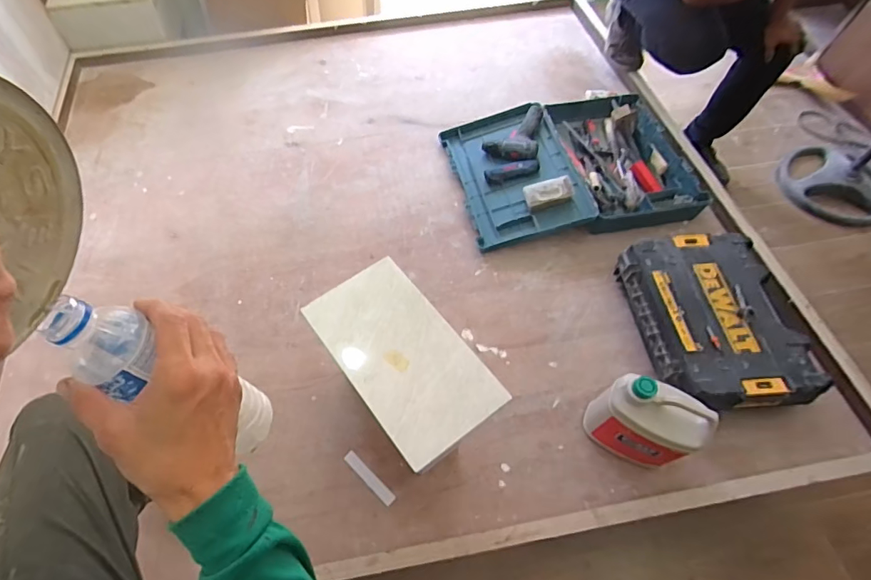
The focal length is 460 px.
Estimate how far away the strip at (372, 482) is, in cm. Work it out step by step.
Opposite edges: (346, 453), (392, 503)
Physical span ≈ 14.7 cm
Span in pixels = √((392 - 346)² + (503 - 453)²) = 68 px
Distance from the camera = focal length · physical span / span in pixels = 460 · 14.7 / 68 = 99.4 cm
